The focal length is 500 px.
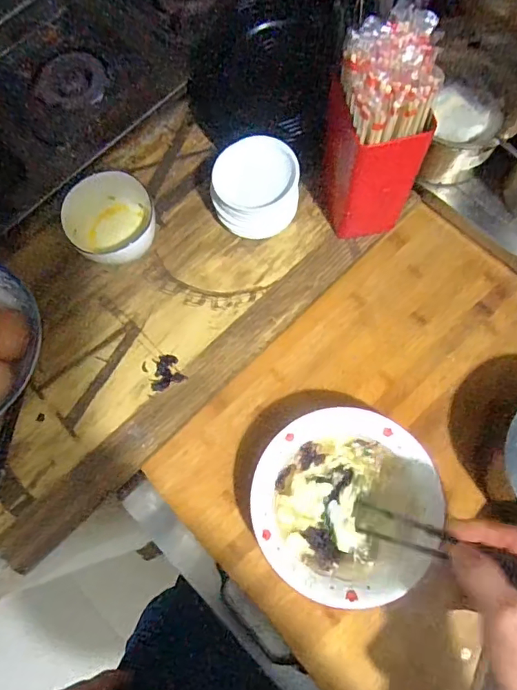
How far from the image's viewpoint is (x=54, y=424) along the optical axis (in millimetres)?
548

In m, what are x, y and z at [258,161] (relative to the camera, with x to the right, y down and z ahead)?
(0.000, -0.200, 0.543)

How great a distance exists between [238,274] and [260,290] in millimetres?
34

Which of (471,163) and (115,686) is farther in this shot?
(471,163)

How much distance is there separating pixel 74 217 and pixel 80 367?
0.173 m

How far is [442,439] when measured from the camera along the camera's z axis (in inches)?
21.01

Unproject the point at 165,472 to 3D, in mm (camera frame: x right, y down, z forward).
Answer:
(-102, 140, 544)

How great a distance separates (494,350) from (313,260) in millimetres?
231

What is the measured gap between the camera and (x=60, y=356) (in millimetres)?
567

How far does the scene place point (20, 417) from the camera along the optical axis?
548 millimetres

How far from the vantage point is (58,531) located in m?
0.517

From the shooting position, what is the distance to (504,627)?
0.315 meters

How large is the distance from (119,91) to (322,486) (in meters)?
0.551

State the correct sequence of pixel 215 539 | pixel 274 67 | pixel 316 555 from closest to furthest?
1. pixel 316 555
2. pixel 215 539
3. pixel 274 67

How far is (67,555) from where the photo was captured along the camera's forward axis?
713 millimetres

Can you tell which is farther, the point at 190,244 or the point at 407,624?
the point at 190,244

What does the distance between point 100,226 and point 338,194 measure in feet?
0.922

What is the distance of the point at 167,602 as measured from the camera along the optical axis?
69.2 centimetres

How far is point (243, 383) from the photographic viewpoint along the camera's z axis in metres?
0.557

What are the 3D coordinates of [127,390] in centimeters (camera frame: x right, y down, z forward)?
(-14.7, 5.0, 55.4)

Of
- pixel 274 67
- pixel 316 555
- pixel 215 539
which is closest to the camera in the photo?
pixel 316 555

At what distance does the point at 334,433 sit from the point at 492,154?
359mm
